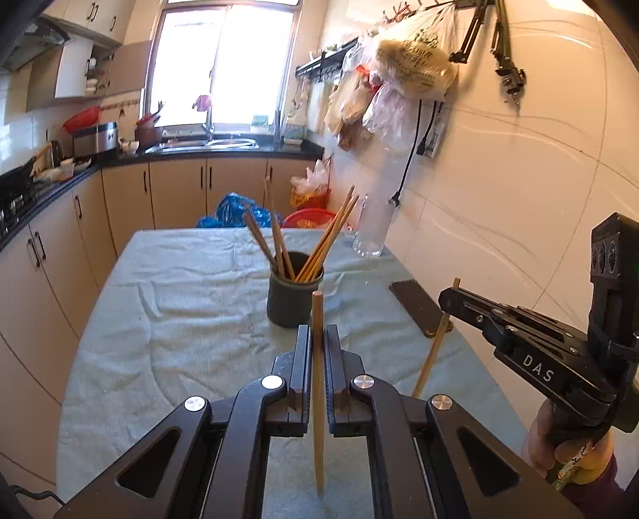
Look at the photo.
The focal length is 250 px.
Pixel [496, 102] lies at roughly 41.0 cm from the camera.
Pixel [259, 417] lies at roughly 6.1 cm from the camera.
Pixel [486, 424] lies at roughly 26.7 cm from the camera.
Pixel [306, 276] lies at roughly 39.2 cm from the camera.
Pixel [477, 116] lies at roughly 47.9 cm from the camera.
